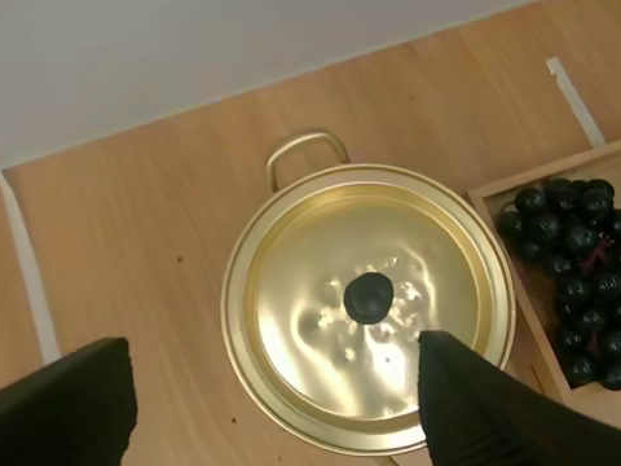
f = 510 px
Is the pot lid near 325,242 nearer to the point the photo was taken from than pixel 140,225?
Yep.
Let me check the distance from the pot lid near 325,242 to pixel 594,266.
About 18.3 cm.
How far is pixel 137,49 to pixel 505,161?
About 28.2 cm.
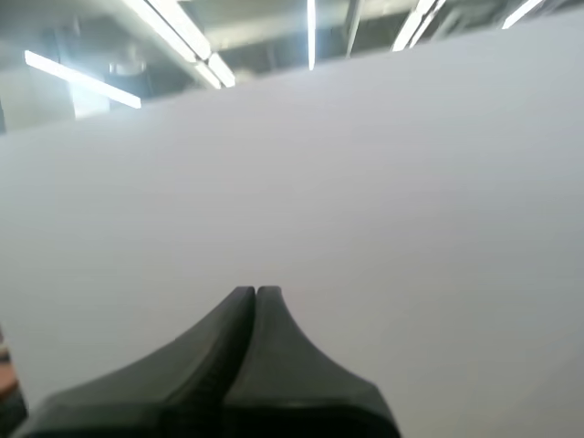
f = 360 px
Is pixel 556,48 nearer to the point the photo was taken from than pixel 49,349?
Yep.
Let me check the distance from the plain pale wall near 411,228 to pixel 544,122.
About 21.1 cm.
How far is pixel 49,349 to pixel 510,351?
About 67.8 cm.
